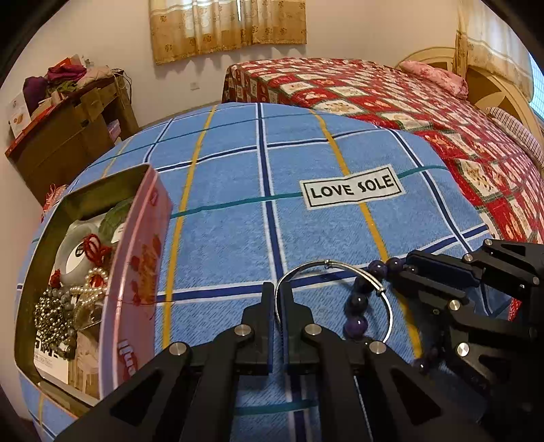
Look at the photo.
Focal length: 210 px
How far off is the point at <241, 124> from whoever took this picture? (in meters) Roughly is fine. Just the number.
0.26
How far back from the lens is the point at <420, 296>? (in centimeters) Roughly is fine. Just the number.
10
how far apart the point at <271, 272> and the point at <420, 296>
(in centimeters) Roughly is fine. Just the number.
10
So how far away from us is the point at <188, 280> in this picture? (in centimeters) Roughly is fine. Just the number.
14
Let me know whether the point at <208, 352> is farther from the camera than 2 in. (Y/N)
Y
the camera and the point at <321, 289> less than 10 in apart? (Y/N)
Y
